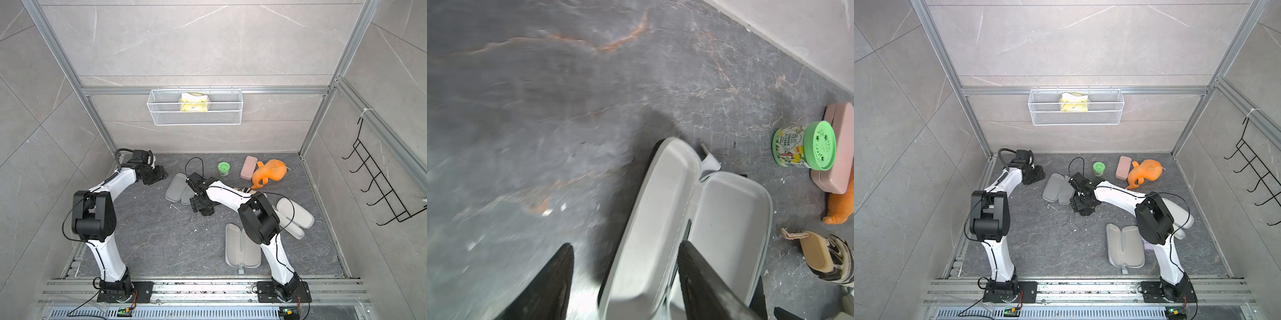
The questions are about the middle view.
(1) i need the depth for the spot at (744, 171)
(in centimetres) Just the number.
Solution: 28.5
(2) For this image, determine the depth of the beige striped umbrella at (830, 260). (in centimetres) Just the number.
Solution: 31.2
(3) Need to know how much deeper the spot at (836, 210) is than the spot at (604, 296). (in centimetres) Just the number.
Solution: 23.4
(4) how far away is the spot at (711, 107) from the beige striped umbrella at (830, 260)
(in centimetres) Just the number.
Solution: 29.8
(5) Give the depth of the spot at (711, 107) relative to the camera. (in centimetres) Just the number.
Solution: 25.0
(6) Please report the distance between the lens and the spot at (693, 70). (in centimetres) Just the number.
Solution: 23.5
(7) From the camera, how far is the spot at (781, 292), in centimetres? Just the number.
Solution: 33.2
